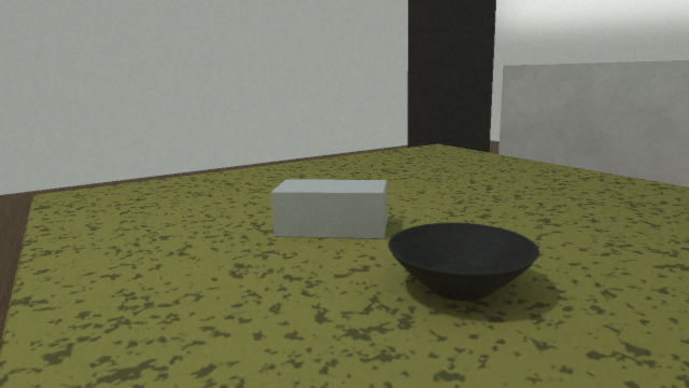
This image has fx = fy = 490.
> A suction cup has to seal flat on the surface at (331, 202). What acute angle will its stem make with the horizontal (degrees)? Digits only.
0
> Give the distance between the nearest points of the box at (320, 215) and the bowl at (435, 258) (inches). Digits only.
2.0
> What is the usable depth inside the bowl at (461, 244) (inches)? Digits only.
0.8
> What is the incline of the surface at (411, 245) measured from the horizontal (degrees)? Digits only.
49
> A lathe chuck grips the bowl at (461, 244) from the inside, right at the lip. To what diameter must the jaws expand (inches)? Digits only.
3.1
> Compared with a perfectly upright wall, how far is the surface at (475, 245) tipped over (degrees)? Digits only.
43
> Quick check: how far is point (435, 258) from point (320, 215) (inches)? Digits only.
3.9
